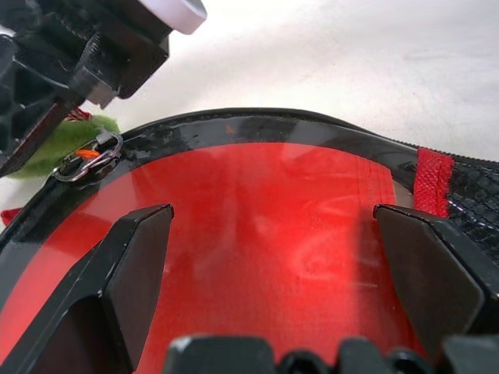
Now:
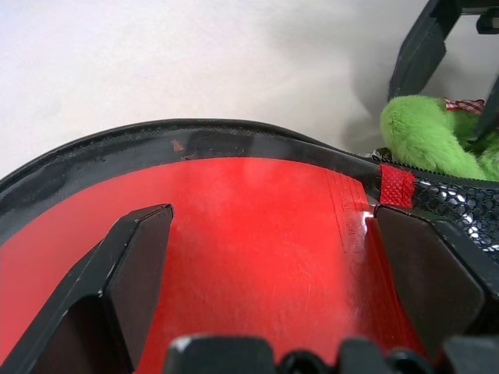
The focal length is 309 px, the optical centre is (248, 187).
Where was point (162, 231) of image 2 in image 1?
on the gripper
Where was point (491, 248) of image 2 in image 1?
out of view
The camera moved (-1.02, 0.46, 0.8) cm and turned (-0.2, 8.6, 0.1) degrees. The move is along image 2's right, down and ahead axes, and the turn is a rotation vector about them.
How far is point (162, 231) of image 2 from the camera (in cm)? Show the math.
Same point in image 1: it moves with the camera, so can't triangulate
Depth by eye ≈ 9.9 cm
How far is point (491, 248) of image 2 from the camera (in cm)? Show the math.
Same point in image 1: out of view, so can't triangulate
Depth by eye ≈ 9.4 cm
